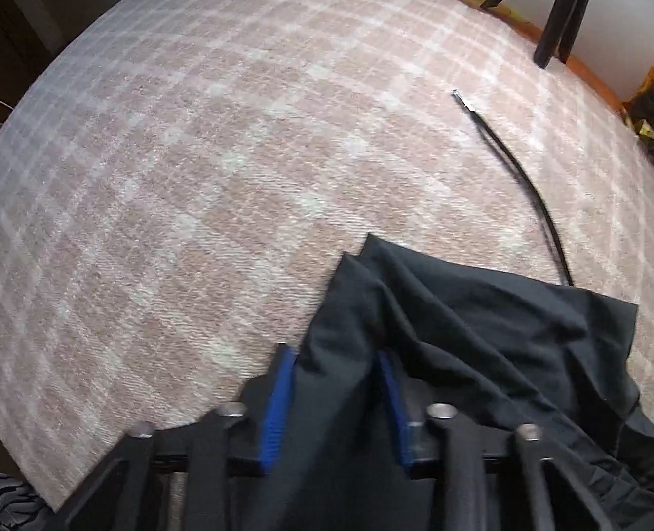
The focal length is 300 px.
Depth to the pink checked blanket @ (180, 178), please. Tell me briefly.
The distance from the camera to the pink checked blanket @ (180, 178) is 143 millimetres.
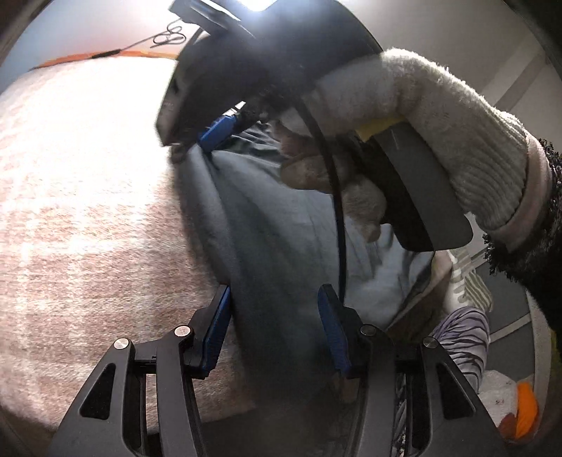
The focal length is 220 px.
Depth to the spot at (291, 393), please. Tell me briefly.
The distance from the camera to the spot at (291, 393) is 117 millimetres.
